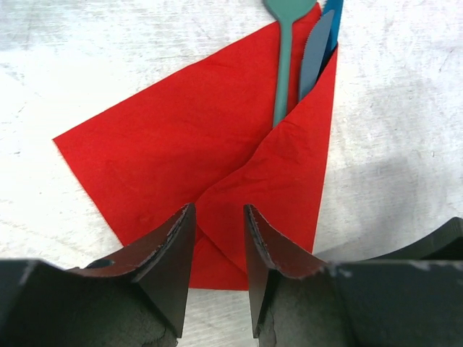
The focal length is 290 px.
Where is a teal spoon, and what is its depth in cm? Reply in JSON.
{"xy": [286, 11], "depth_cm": 19.2}
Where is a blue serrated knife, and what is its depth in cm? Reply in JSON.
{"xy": [317, 41], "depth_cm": 19.1}
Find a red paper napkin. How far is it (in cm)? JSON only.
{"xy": [192, 139], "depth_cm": 18.8}
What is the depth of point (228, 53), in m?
0.189
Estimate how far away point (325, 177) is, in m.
0.213
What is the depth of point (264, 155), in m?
0.193
